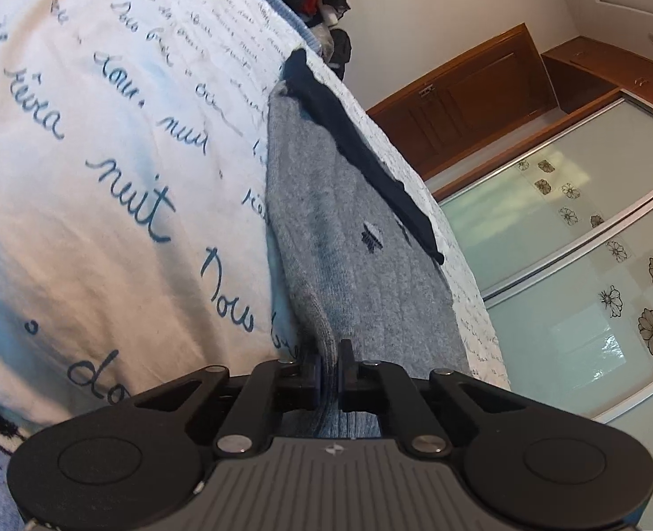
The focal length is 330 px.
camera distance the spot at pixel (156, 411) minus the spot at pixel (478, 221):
-155.9 centimeters
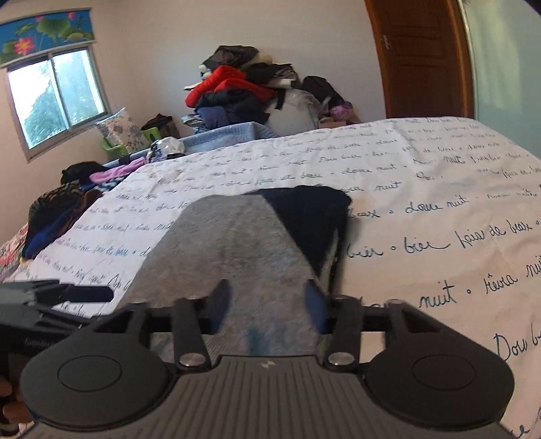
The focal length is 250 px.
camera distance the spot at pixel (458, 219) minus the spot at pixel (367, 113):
-188.0 centimeters
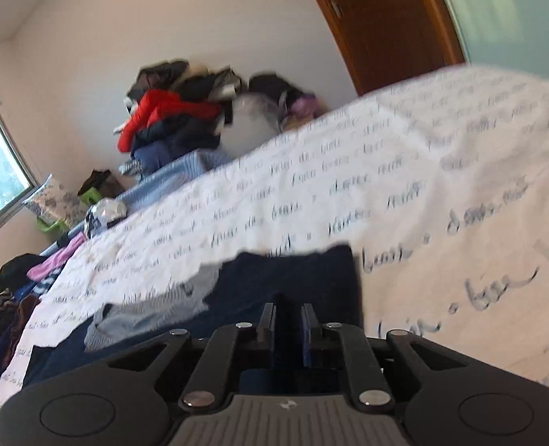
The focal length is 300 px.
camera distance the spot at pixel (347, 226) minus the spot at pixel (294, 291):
5.3 centimeters
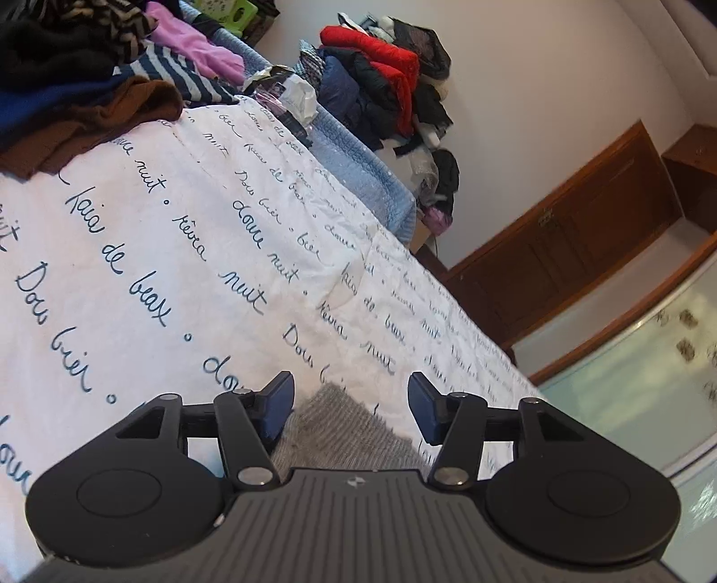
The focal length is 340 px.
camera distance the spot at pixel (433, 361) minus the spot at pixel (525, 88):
-125.9 centimeters
